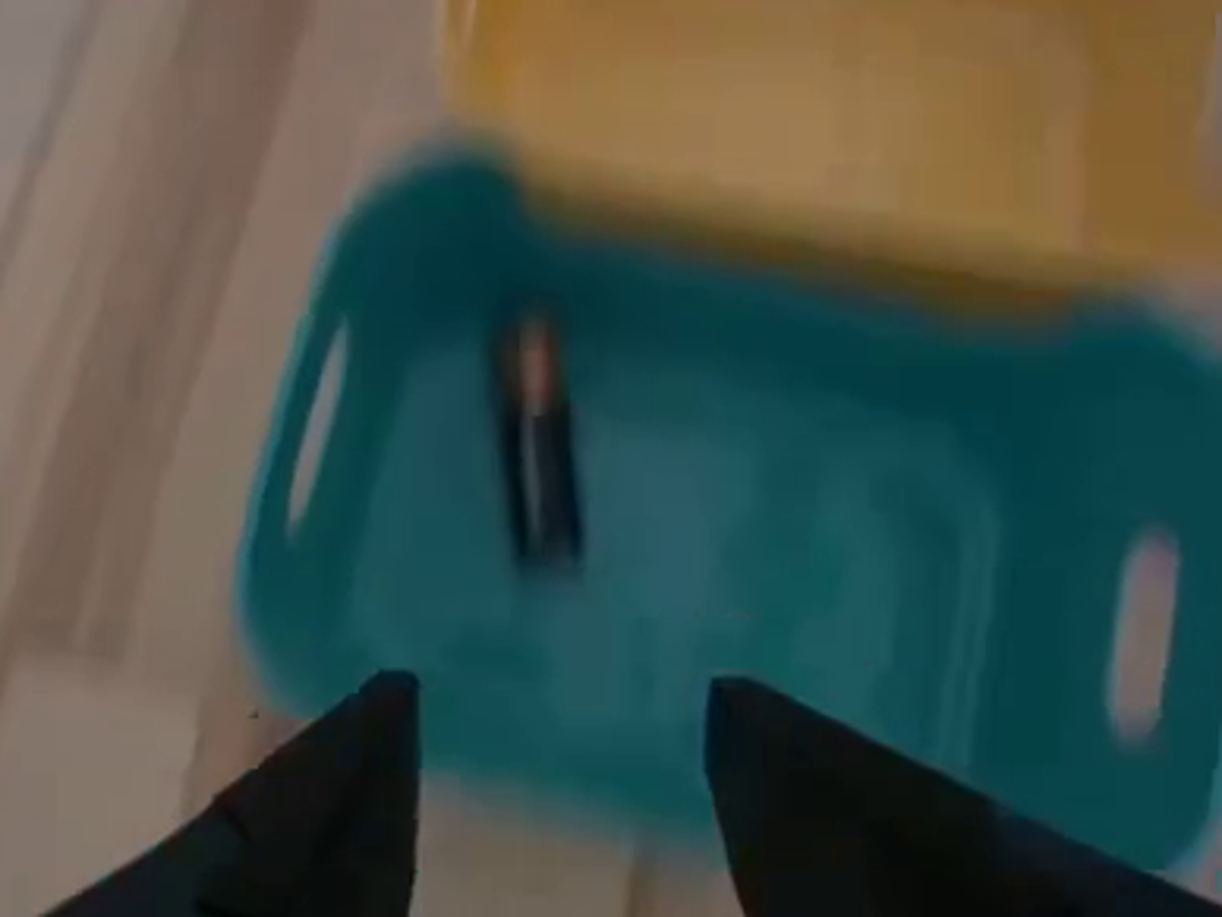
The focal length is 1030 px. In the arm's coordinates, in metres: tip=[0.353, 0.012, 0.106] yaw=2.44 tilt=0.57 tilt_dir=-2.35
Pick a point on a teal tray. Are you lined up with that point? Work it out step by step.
Teal tray: pixel (508, 682)
Spot straight below the gripper: (499, 739)
Offset right in the picture ≈ 0.002 m
Offset up in the picture ≈ 0.011 m
Picture right, in the arm's axes = (cos(yaw), sin(yaw)) = (cos(2.44), sin(2.44)) = (-0.764, 0.645)
Picture up, in the arm's axes = (-sin(yaw), cos(yaw)) = (-0.645, -0.764)
Move = offset right × picture right + offset up × picture up = 0.002 × (-0.764, 0.645) + 0.011 × (-0.645, -0.764) = (-0.009, -0.007) m
Goal = tip + move = (0.353, 0.012) + (-0.009, -0.007) = (0.344, 0.005) m
Length of the move = √((-0.009)² + (-0.007)²) = 0.011 m
Lined up (within 0.02 m)? 0.011 < 0.02, so yes
